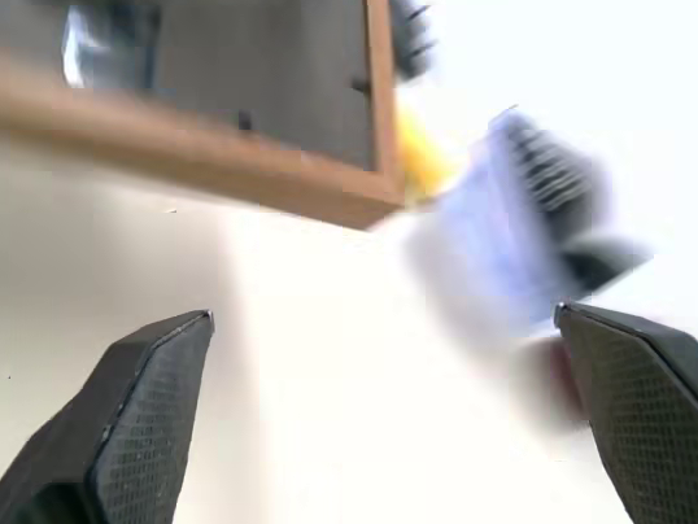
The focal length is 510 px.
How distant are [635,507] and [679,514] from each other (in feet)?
0.036

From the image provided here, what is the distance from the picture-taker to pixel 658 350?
0.073 m

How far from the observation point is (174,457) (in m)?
0.079

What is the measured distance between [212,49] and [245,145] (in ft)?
0.083

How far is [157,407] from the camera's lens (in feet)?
0.235

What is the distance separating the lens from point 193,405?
9.1 centimetres

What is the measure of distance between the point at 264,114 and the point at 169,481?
3.08 inches

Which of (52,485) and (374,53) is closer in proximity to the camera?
(52,485)

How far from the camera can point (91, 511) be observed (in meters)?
0.055

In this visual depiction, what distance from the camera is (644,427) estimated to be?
0.074m

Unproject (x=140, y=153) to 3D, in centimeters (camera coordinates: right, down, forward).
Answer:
(-4.0, -2.1, 9.8)

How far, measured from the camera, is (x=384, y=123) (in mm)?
139

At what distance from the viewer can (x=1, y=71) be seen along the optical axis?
0.084m

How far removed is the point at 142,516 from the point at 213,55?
0.093m

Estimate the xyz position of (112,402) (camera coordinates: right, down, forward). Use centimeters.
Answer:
(-3.0, 1.8, 6.3)

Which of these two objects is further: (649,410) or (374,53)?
(374,53)

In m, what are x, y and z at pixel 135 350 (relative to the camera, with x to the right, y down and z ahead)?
(-0.031, 0.013, 0.072)

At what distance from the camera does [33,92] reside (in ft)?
0.281

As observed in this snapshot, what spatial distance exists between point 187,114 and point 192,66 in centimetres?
1.3
